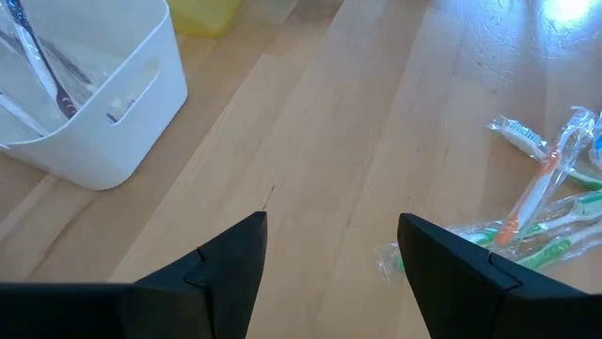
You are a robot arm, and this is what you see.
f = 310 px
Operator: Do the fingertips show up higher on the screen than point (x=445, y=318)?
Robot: Yes.
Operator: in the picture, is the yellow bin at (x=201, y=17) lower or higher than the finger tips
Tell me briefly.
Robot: In the picture, the yellow bin at (x=201, y=17) appears higher than the finger tips.
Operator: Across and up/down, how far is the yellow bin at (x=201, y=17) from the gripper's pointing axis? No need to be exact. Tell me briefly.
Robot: You'd move 0.11 meters left and 0.10 meters up.
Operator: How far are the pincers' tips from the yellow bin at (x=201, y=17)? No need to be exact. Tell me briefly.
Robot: Roughly 0.28 meters.
